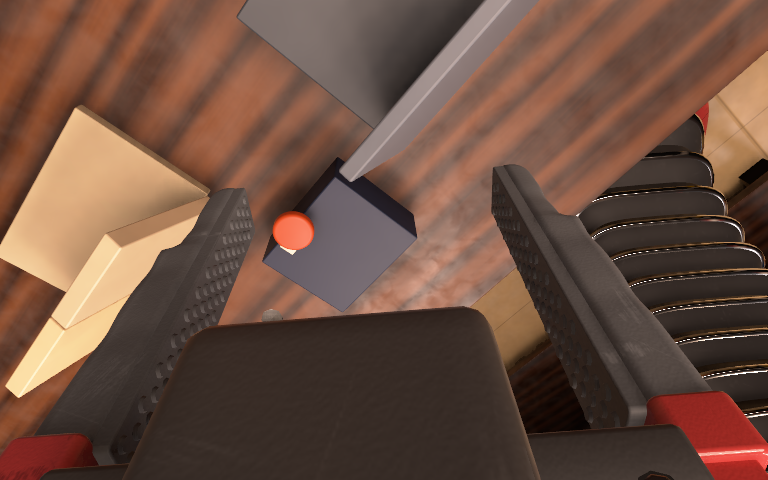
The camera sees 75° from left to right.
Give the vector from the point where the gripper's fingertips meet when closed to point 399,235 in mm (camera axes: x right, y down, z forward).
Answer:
(22, 9, 399)

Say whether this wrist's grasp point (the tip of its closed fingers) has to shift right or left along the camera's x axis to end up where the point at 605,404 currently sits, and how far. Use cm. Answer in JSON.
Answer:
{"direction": "right", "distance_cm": 4.3}

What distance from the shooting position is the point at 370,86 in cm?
46.2

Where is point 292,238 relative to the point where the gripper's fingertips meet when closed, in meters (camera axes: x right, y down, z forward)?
(-0.093, 0.012, 0.365)

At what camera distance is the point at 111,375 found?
91 mm

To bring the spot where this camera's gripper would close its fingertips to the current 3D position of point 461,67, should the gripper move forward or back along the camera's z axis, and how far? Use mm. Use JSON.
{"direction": "forward", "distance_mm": 163}

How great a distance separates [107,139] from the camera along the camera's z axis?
0.547m

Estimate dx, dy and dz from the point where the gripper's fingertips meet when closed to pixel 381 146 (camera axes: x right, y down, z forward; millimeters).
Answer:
(3, -45, 147)

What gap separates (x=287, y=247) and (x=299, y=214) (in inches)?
1.60

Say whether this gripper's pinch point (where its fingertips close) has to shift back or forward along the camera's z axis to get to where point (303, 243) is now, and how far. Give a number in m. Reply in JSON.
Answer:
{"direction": "forward", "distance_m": 0.368}

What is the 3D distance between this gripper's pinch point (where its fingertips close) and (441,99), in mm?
250

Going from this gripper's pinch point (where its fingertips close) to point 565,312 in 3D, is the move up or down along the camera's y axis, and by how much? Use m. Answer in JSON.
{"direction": "down", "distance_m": 0.029}

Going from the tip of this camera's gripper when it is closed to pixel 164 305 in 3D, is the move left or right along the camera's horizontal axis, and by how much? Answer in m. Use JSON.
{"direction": "left", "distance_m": 0.043}

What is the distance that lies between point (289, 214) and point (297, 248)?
0.041m

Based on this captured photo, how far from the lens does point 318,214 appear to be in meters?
0.550

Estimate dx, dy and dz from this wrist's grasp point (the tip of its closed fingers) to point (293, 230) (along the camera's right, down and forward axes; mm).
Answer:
(-91, 4, 360)

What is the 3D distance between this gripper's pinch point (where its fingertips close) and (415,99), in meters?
0.153

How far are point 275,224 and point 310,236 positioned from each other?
0.127ft

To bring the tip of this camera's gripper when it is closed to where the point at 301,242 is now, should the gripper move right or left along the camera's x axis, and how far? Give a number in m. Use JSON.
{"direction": "left", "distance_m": 0.084}

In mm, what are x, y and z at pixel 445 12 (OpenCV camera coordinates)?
(53, -197, 432)
